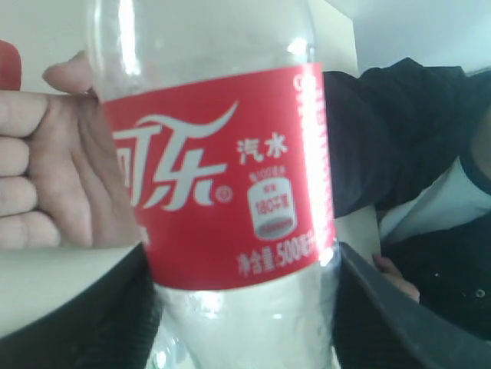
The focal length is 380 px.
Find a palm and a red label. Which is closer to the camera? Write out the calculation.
Palm: pixel (74, 171), depth ≈ 20.4 cm
Red label: pixel (224, 157), depth ≈ 7.9 cm
Compare the depths: 7.9 < 20.4
Answer: red label
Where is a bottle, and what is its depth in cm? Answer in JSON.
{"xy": [209, 88], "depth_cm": 7.7}
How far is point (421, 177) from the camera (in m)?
0.54
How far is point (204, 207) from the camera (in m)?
0.08
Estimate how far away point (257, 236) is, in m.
0.08
